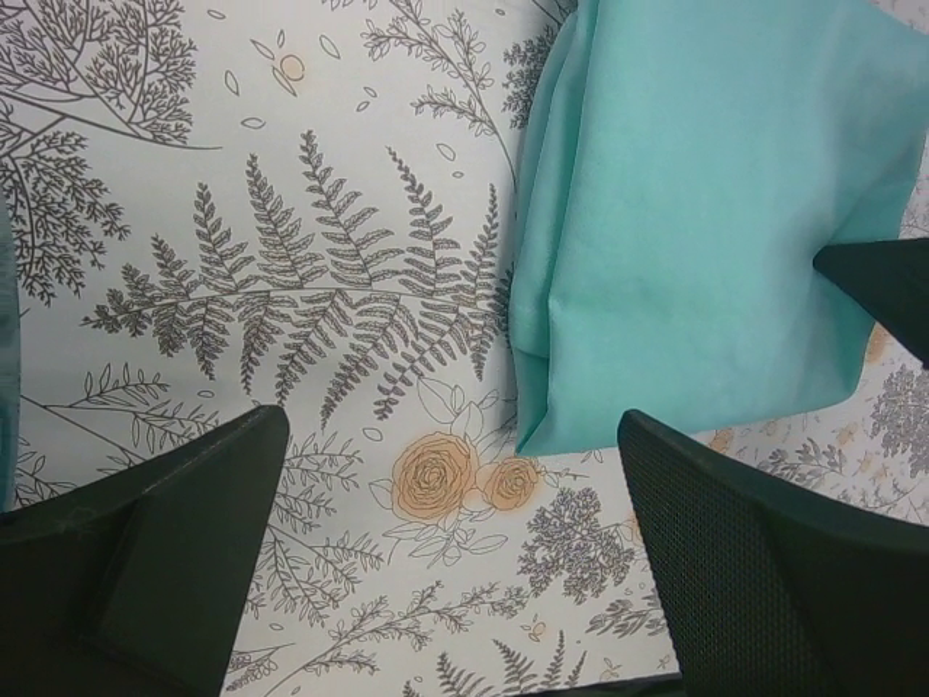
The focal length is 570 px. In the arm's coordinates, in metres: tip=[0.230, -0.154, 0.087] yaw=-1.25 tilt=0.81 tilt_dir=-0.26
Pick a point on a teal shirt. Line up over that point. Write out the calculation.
Teal shirt: at (697, 204)
Spot straight below the gripper: (353, 365)
Gap right in the picture ≈ 0.145 m
Gap up in the picture ≈ 0.059 m
Picture right, in the arm's axes = (cos(yaw), sin(yaw)) = (cos(-1.25), sin(-1.25)) = (0.315, -0.949)
Picture up, in the arm's axes = (-sin(yaw), cos(yaw)) = (0.949, 0.315)
Move = gap right * picture right + gap up * picture up = 0.145 * (0.315, -0.949) + 0.059 * (0.949, 0.315) = (0.102, -0.119) m
Target = tip + move = (0.230, -0.154) + (0.102, -0.119) = (0.332, -0.273) m
Length of the move = sqrt(0.102^2 + (-0.119)^2) = 0.157 m
Already lined up (within 0.02 m)? 0.157 >= 0.02, so no
